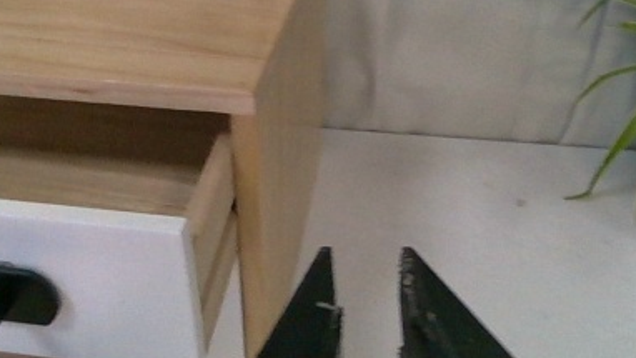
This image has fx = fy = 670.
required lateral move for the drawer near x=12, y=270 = left
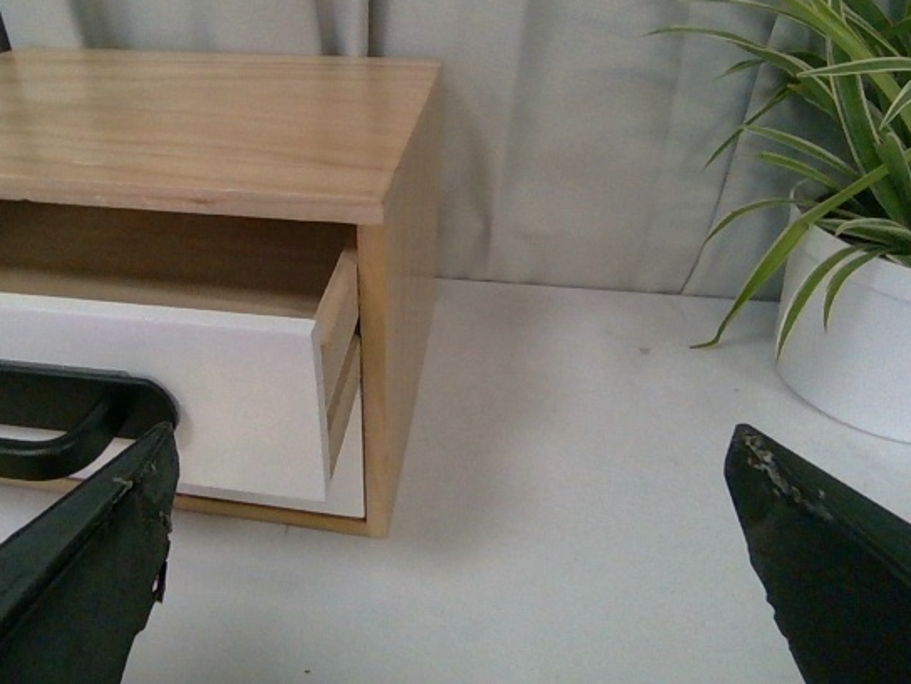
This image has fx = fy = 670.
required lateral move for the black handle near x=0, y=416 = left
